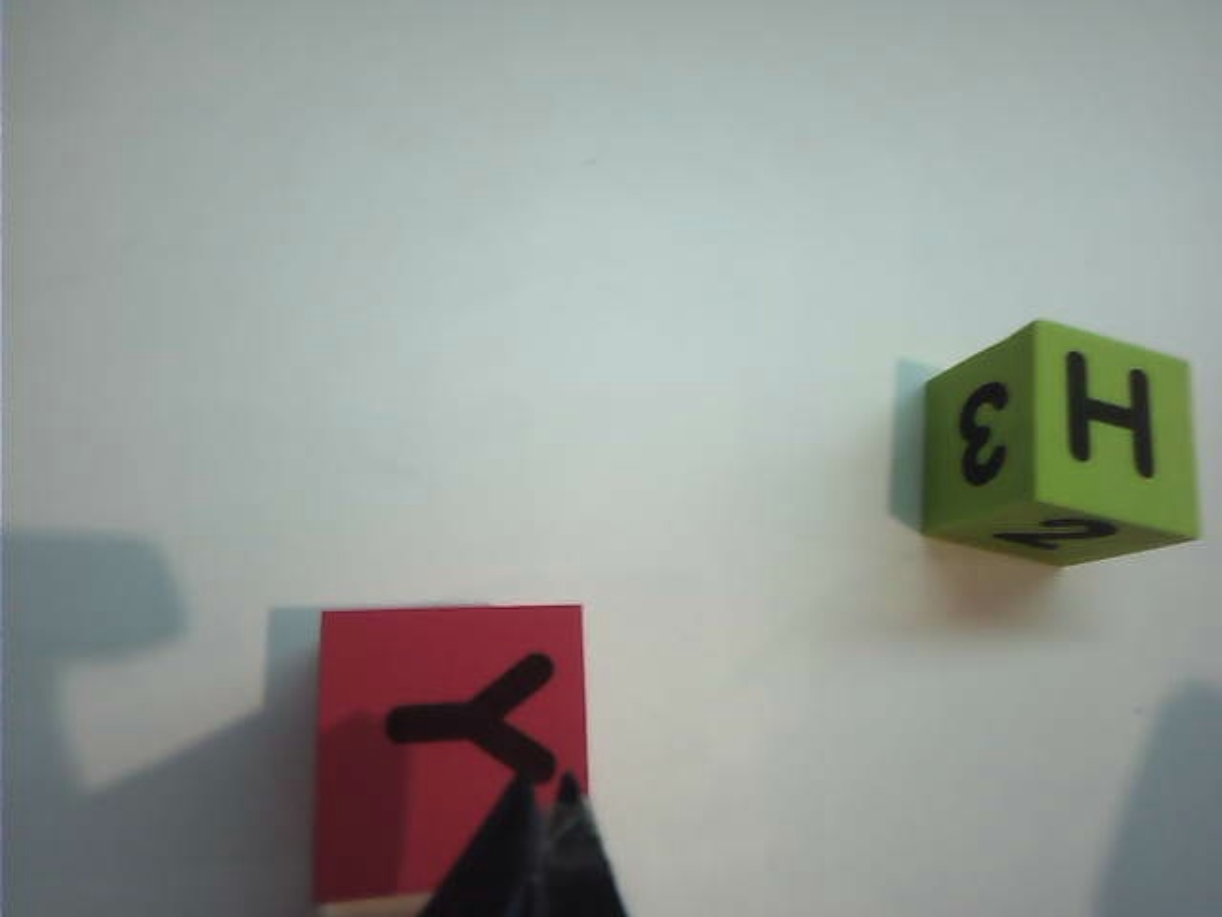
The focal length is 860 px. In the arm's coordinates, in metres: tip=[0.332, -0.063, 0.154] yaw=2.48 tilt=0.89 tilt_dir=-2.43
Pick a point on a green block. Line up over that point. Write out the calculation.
Green block: pixel (1064, 446)
Going straight down, the gripper lands at: (483, 799)
Offset right in the image ≈ 0.140 m
Offset up in the image ≈ 0.087 m
Image right, in the arm's axes = (cos(yaw), sin(yaw)) = (cos(2.48), sin(2.48)) = (-0.789, 0.614)
Image up, in the arm's axes = (-sin(yaw), cos(yaw)) = (-0.614, -0.789)
Move = offset right * image right + offset up * image up = 0.140 * (-0.789, 0.614) + 0.087 * (-0.614, -0.789) = (-0.164, 0.017) m
Target = tip + move = (0.332, -0.063) + (-0.164, 0.017) = (0.168, -0.046) m
Length of the move = sqrt((-0.164)^2 + 0.017^2) = 0.165 m
Already lined up (within 0.02 m)? 0.165 >= 0.02, so no
